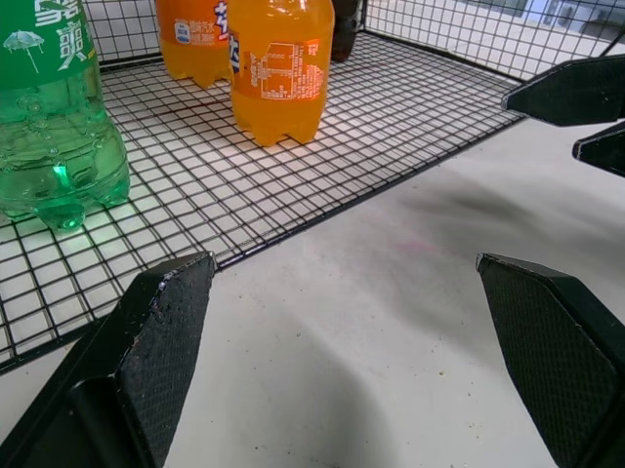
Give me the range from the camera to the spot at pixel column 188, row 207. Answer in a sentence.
The estimated depth of the spot at pixel column 188, row 207 from the camera is 19.6 cm.
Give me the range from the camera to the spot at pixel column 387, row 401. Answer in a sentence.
The distance between the camera and the spot at pixel column 387, row 401 comes out to 12.6 cm.
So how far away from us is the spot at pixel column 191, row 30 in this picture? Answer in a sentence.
The camera sees the spot at pixel column 191, row 30 at a depth of 27.2 cm.
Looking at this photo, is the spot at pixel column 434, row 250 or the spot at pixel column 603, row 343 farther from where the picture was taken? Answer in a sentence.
Between the spot at pixel column 603, row 343 and the spot at pixel column 434, row 250, the one that lies farther from the camera is the spot at pixel column 434, row 250.
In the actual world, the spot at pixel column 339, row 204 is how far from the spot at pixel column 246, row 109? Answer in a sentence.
From the spot at pixel column 339, row 204 to the spot at pixel column 246, row 109 it is 8.4 cm.
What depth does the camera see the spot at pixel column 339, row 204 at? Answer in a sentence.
Measured from the camera, the spot at pixel column 339, row 204 is 20.6 cm away.
